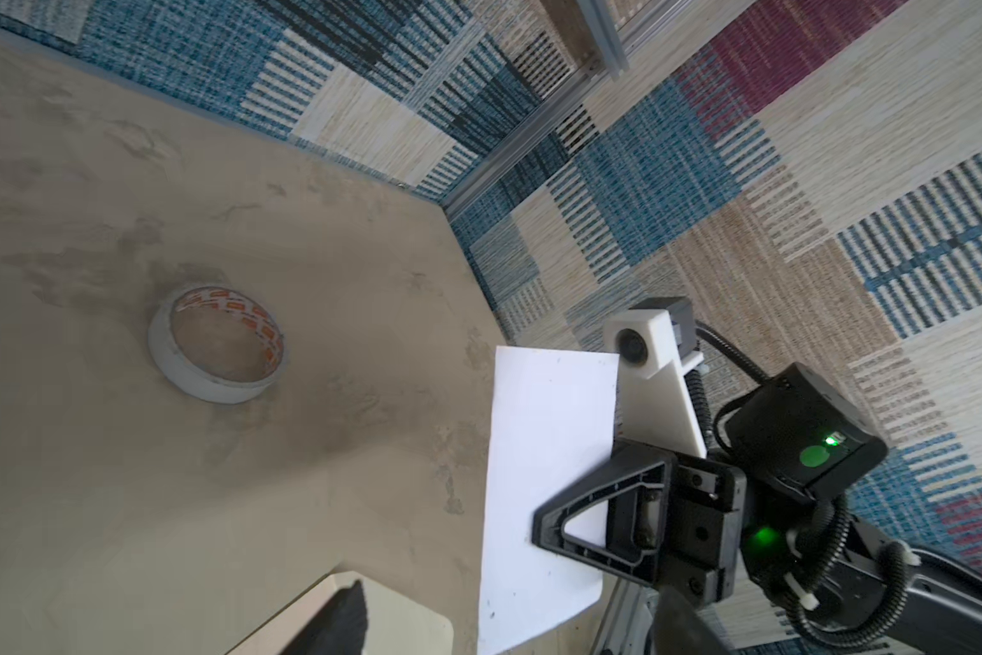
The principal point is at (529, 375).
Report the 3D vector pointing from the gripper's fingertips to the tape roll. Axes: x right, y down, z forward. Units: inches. (-8.7, -1.6, 8.3)
